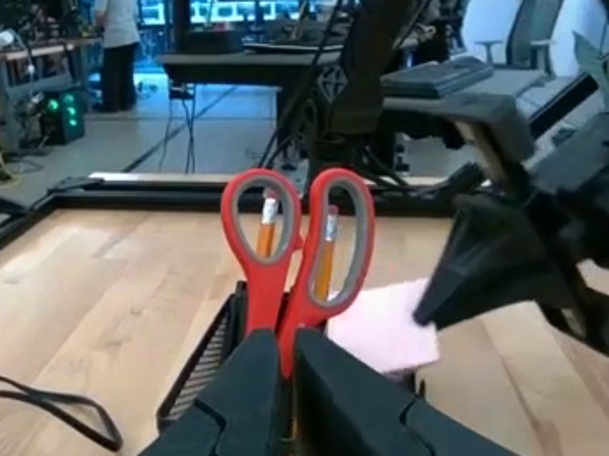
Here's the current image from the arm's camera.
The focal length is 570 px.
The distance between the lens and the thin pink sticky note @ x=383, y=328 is 0.34 meters.
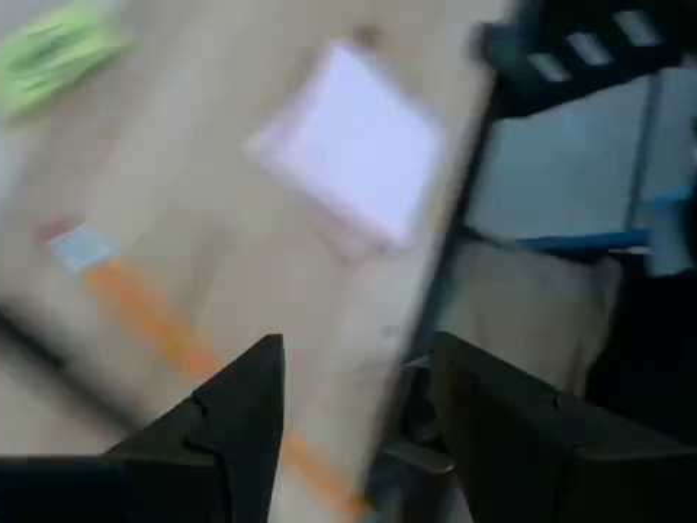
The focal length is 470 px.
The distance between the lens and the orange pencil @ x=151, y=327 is 0.16 meters.
